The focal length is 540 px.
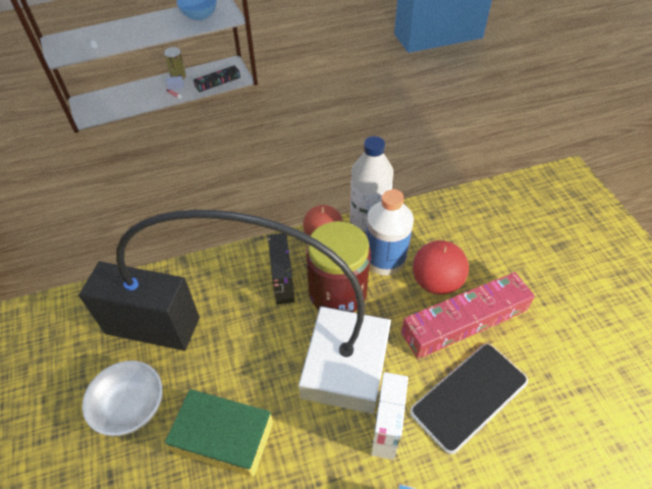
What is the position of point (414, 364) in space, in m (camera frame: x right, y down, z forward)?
(0.123, 0.167, 0.758)

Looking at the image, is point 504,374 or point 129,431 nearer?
point 129,431

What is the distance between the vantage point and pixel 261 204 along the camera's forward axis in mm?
1853

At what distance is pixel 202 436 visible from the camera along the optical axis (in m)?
0.664

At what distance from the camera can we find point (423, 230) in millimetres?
906

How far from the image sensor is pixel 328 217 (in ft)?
2.785

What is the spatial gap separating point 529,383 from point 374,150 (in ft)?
1.263

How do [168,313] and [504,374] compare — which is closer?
[168,313]

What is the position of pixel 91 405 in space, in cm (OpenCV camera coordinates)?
(-30.5, 21.0, 71.0)

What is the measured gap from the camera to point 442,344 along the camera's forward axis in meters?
0.760

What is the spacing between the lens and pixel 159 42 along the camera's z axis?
1.974 m

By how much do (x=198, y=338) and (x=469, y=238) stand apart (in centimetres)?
45.8

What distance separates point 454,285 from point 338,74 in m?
1.711

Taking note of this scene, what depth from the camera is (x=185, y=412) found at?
683 mm

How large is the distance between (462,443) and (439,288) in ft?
0.699

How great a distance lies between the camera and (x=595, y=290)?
2.720 ft

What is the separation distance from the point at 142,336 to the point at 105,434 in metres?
0.140

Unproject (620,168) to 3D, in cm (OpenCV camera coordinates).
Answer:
(105.9, -27.2, 194.0)

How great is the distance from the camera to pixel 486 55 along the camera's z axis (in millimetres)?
2380

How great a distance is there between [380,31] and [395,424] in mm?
2241
